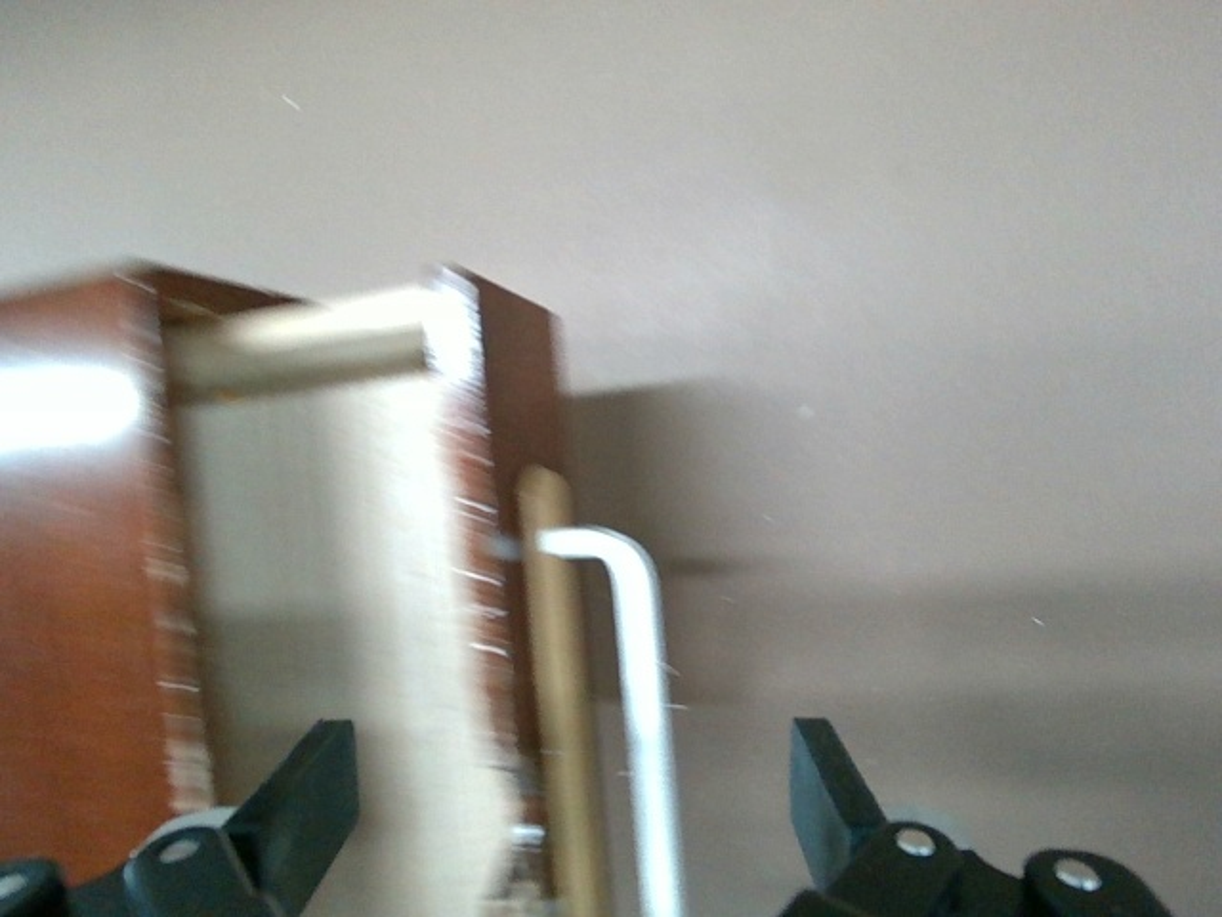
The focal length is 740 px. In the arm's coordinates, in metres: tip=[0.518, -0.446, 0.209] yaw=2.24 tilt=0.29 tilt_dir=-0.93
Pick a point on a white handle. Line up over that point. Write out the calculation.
White handle: at (640, 726)
Where the gripper would land: (652, 642)
Error right in the picture ≈ -0.005 m
Error up in the picture ≈ -0.028 m
Picture right, in the arm's axes = (cos(yaw), sin(yaw)) = (cos(2.24), sin(2.24)) = (-0.620, 0.784)
Picture up, in the arm's axes = (-sin(yaw), cos(yaw)) = (-0.784, -0.620)
Move = error right × picture right + error up × picture up = -0.005 × (-0.620, 0.784) + (-0.028) × (-0.784, -0.620) = (0.025, 0.013) m
Target = tip + move = (0.518, -0.446) + (0.025, 0.013) = (0.543, -0.433) m
Length of the move = √(0.025² + 0.013²) = 0.028 m
Lined up before the move (within 0.02 m)? 0.028 ≥ 0.02, so no
